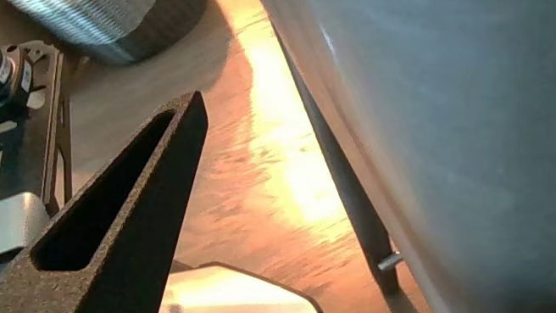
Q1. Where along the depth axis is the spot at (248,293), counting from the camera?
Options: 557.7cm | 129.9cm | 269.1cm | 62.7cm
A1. 62.7cm

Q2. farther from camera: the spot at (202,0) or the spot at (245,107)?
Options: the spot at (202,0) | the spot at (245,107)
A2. the spot at (202,0)

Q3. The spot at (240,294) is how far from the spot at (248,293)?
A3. 0.9cm

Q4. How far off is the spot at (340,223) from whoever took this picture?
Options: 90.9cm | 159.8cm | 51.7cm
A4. 90.9cm

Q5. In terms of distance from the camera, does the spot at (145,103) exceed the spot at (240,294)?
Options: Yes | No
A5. Yes

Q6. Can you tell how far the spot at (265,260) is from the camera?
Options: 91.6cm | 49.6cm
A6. 91.6cm

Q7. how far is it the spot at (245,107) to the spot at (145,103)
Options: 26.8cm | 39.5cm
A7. 26.8cm

